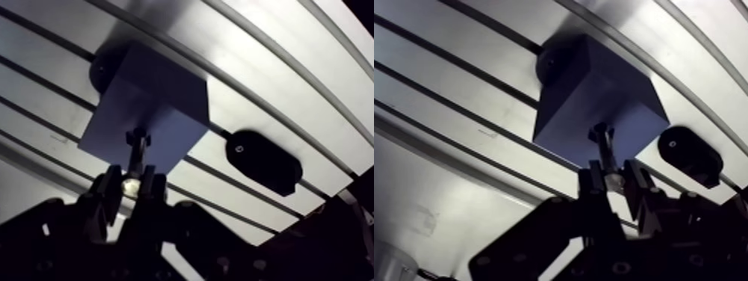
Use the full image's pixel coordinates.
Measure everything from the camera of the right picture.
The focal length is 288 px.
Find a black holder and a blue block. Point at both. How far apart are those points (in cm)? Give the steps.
Black holder: at (689, 155), depth ≈ 28.7 cm
Blue block: at (582, 90), depth ≈ 18.4 cm
Offset in the image plane ≈ 13.3 cm
Depth offset = 28.7 − 18.4 = 10.3 cm
Total distance = √(offset in the image plane² + depth offset²) = √(13.3² + 10.3²) = 16.8 cm
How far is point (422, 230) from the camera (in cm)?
43.0
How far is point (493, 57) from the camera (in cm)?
24.4
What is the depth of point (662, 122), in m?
0.20
